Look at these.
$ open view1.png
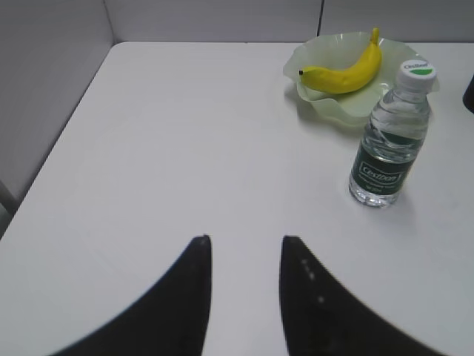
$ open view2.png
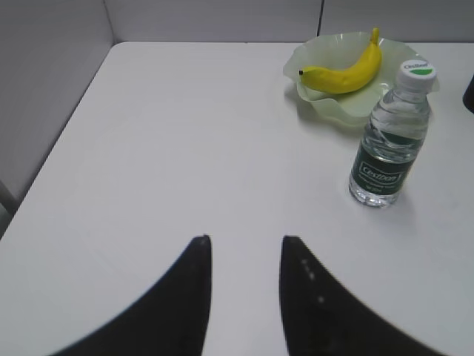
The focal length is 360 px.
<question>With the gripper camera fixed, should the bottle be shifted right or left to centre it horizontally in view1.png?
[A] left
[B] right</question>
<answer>[A] left</answer>
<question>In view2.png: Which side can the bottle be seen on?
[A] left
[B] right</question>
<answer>[B] right</answer>
